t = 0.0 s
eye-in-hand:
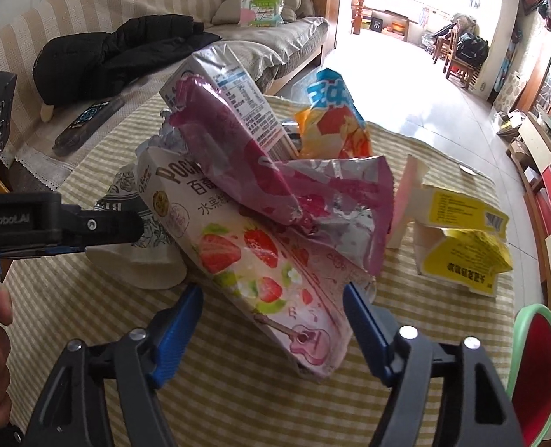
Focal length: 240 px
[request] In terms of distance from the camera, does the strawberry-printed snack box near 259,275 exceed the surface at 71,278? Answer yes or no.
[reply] No
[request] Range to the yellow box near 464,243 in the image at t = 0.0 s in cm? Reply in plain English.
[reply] 13.1 centimetres, roughly.
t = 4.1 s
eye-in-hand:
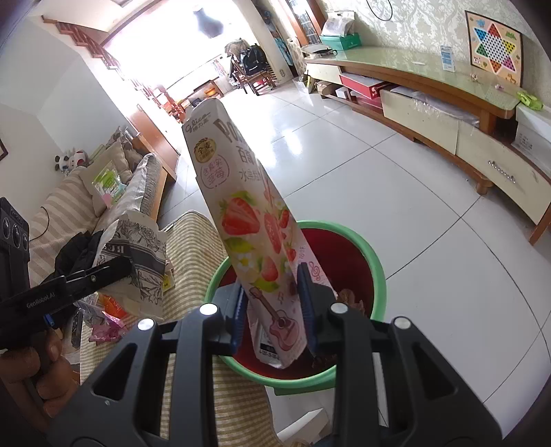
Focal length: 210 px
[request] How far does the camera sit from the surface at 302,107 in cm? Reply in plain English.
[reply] 168.5 centimetres.
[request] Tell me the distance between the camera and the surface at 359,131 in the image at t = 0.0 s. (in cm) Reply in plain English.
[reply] Roughly 15.3 centimetres.
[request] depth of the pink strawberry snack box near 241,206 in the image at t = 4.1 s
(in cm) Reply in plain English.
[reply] Approximately 10.1 centimetres.
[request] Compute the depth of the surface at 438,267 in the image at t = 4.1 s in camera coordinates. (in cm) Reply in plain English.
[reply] Looks like 51.8 centimetres.
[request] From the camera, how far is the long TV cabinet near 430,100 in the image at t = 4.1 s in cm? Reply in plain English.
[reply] About 60.5 centimetres.
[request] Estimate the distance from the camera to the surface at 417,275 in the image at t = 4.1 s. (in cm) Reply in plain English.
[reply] The camera is 54.3 centimetres from the surface at 417,275 in the image at t = 4.1 s.
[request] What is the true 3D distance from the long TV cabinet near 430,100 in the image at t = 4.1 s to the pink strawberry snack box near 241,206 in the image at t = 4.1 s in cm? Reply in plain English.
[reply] Approximately 96.8 centimetres.
